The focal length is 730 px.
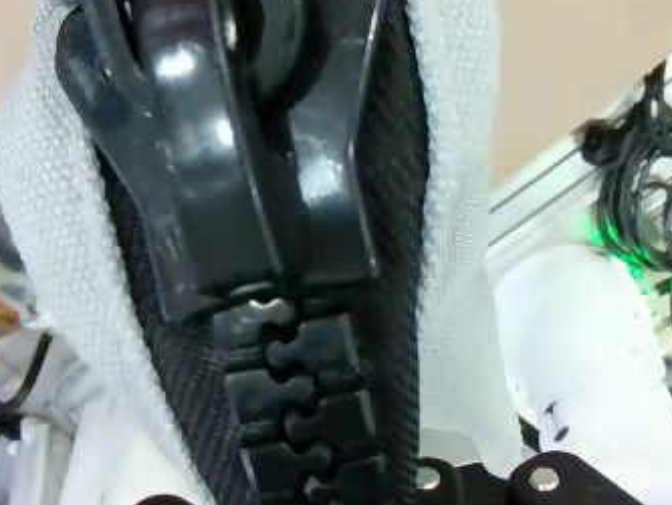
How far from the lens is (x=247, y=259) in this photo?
0.07 meters

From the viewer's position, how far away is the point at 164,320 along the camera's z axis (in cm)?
7.1

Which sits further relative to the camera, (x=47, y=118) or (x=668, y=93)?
(x=668, y=93)

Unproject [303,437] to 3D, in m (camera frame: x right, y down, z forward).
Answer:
(-0.003, 0.018, 0.072)

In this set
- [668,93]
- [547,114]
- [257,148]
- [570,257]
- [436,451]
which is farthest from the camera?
[570,257]

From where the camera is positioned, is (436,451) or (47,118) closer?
(47,118)

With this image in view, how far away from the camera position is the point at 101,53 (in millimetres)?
65

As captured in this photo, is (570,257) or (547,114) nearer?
(547,114)

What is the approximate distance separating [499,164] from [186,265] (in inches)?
16.47

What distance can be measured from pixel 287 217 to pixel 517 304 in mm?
628

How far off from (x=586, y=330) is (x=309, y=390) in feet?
1.89

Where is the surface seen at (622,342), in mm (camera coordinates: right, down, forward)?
(239, 77, 581)

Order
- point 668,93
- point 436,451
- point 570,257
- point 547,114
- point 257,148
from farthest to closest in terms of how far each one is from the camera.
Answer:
point 570,257 → point 668,93 → point 547,114 → point 436,451 → point 257,148

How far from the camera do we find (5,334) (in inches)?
58.97

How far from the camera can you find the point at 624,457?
49.9cm

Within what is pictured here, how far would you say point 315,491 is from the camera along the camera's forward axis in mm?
75

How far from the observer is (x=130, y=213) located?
70 millimetres

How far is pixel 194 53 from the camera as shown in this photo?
6.2 centimetres

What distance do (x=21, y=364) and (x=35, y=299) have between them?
27.2 cm

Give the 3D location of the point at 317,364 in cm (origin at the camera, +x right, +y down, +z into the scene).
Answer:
(-0.2, 1.1, 6.9)

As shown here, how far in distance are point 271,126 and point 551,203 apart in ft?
2.00

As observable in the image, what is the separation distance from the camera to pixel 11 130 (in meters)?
0.07

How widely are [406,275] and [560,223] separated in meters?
0.61
